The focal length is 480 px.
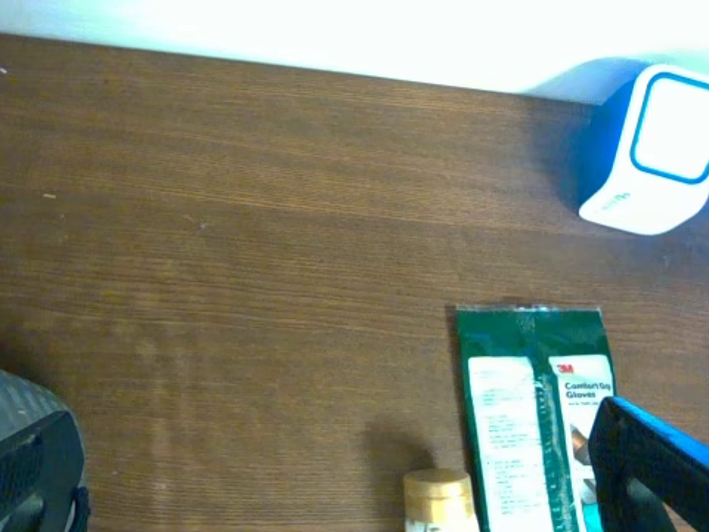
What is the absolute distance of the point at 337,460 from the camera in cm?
36.5

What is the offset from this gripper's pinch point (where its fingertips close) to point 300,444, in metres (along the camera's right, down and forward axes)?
(-0.035, 0.102, 0.268)

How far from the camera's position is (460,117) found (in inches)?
18.80

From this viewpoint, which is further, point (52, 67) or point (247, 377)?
point (52, 67)

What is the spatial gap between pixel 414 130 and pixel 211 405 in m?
0.306

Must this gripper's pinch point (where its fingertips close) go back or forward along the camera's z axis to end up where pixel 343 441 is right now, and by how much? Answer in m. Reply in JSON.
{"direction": "forward", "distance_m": 0.275}

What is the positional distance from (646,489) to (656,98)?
1.438 ft

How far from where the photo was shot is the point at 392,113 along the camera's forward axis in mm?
464

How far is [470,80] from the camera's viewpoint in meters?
0.483

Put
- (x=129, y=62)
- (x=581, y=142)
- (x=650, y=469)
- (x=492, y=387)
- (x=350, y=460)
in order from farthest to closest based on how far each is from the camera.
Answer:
1. (x=581, y=142)
2. (x=129, y=62)
3. (x=492, y=387)
4. (x=350, y=460)
5. (x=650, y=469)

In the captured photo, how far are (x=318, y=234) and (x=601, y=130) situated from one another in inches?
11.36

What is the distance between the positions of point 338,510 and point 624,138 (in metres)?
0.380

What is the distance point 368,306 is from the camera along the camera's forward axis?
404 mm

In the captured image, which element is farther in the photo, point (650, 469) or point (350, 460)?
point (350, 460)

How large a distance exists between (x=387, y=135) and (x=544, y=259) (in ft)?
0.605

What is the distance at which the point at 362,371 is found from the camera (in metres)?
0.387

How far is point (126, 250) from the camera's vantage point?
1.240 feet

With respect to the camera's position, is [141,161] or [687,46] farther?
[687,46]

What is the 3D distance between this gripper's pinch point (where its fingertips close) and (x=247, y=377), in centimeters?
28.9

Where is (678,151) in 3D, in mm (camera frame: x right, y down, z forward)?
(273, -97, 418)

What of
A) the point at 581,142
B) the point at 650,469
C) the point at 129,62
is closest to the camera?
the point at 650,469

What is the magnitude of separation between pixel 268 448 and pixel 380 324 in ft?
0.432

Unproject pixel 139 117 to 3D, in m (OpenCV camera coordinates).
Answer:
(-0.191, -0.132, 0.413)

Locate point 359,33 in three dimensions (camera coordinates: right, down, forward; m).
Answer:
(0.004, -0.206, 0.424)

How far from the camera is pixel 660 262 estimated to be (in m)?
0.473

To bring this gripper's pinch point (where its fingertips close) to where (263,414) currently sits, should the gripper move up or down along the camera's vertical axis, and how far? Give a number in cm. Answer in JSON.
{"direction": "down", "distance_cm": 8.0}

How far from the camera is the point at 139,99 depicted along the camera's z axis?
1.374 ft
